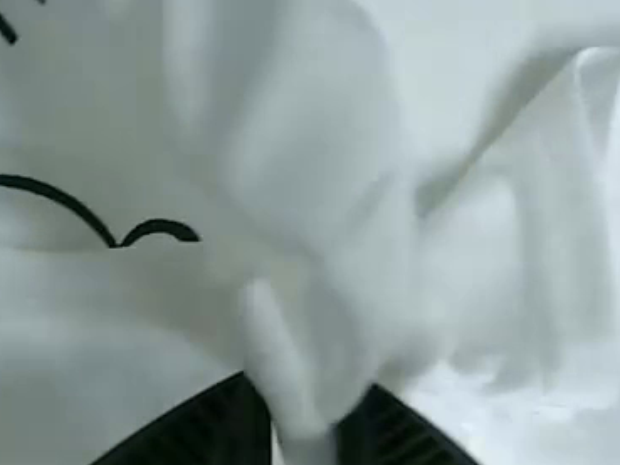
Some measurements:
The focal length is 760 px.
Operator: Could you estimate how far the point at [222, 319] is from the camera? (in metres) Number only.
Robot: 0.159
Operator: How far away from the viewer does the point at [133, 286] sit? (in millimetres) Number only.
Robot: 161
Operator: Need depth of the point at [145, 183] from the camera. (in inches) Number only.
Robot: 6.3
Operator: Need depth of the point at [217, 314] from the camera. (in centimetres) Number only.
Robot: 16.0
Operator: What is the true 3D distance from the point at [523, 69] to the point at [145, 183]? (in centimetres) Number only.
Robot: 9.0
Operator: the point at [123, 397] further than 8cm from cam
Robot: Yes
